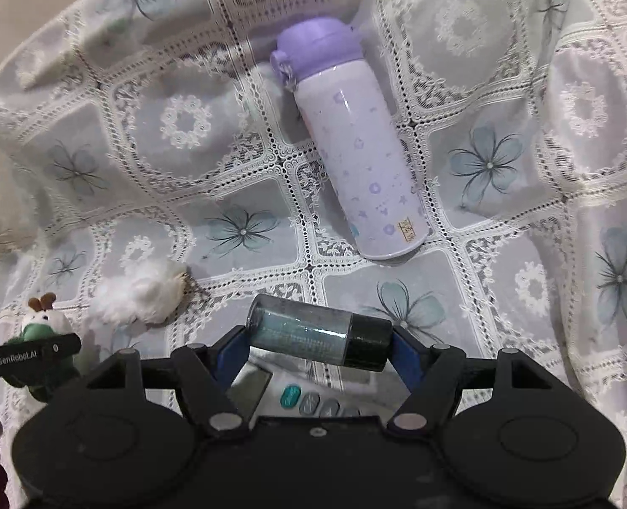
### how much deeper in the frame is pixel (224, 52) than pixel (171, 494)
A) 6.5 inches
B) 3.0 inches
A) 6.5 inches

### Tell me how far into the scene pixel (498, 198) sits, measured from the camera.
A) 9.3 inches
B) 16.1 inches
A) 9.3 inches

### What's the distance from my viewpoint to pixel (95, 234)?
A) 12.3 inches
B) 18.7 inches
A) 12.3 inches

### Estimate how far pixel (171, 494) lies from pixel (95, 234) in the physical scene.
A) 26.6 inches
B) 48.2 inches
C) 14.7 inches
C) 14.7 inches

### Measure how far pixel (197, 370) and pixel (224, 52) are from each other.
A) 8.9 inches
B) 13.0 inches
A) 8.9 inches

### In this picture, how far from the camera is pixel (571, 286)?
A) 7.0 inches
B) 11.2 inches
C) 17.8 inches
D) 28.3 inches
A) 7.0 inches

